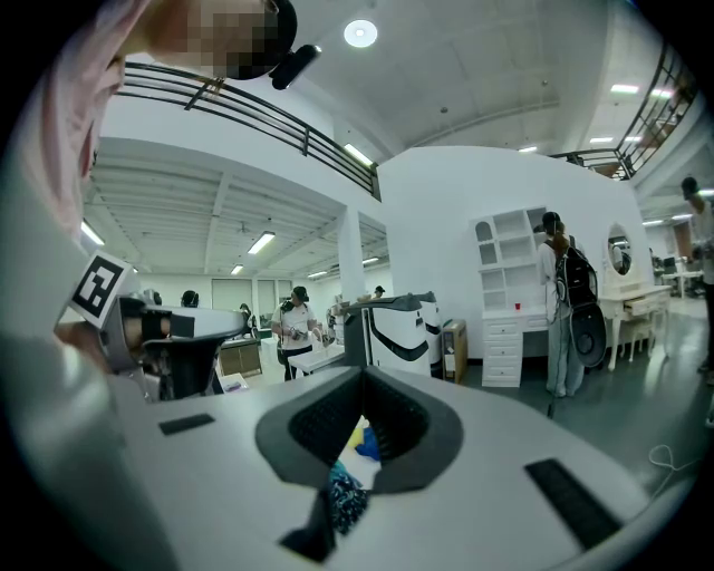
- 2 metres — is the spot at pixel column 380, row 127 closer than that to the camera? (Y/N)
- N.
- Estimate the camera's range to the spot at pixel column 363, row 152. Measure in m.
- Estimated at 5.07 metres.
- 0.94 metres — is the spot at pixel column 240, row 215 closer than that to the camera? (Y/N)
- N.
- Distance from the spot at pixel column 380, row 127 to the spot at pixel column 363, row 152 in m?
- Just about 1.54 metres.
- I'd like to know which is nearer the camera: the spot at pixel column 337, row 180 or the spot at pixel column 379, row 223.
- The spot at pixel column 337, row 180 is nearer.
